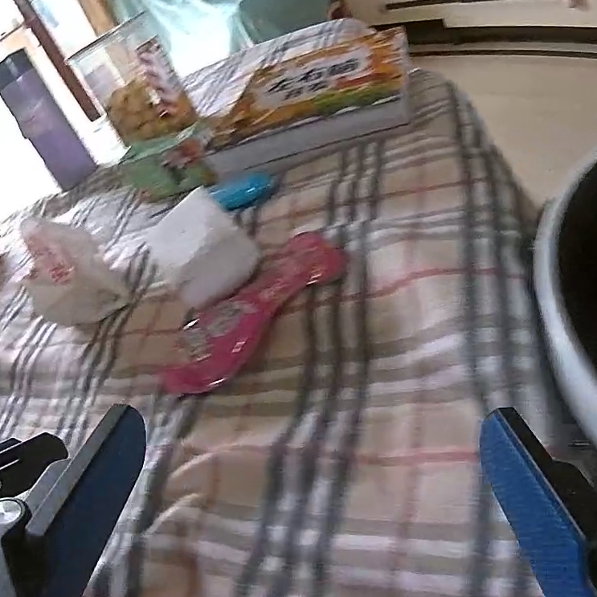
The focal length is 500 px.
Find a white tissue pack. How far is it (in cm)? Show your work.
Pixel: (206, 243)
Edges: (165, 282), (235, 222)
Apparent size = √((235 − 165)² + (282 − 222)²) = 92 px
True size ≈ 4.8 cm
Distance = focal length × true size ÷ apparent size = 500 × 4.8 ÷ 92 = 26.1 cm
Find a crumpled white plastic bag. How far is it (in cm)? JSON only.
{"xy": [69, 271], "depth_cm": 29.2}
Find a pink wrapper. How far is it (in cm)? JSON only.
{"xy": [254, 316], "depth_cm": 22.7}
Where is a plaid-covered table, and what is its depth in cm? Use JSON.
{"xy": [298, 488], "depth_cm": 16.5}
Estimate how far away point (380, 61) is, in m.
0.374
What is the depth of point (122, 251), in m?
0.364
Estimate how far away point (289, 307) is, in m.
0.232
